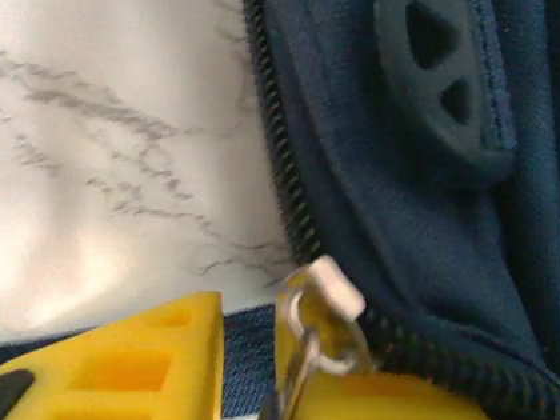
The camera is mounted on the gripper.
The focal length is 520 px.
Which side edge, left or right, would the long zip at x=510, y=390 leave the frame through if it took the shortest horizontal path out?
right
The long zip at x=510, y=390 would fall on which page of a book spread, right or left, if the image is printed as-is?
right
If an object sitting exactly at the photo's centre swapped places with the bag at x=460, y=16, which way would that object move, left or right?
right
